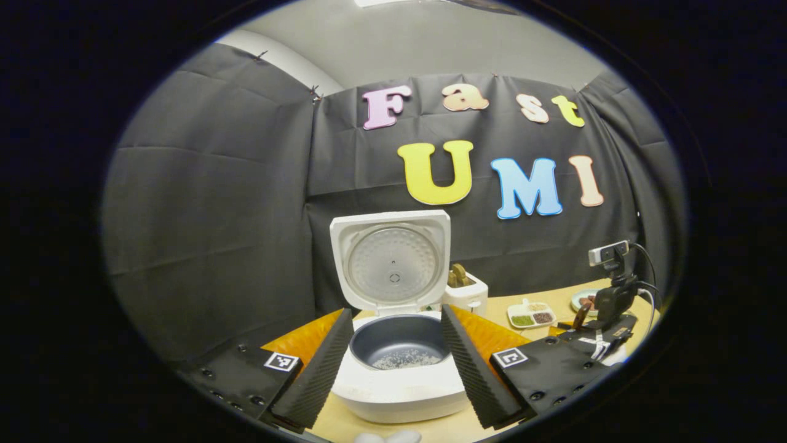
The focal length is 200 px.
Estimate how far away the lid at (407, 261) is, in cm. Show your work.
Physical size ≈ 25.7 cm
Endpoints: (337, 268), (448, 257)
Apparent size = sqrt((448 - 337)^2 + (268 - 257)^2) = 112 px
Depth = focal length * physical size / apparent size = 200 * 25.7 / 112 = 45.9 cm
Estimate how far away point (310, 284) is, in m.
0.942
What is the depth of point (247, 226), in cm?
64.7
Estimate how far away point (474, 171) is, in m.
0.837
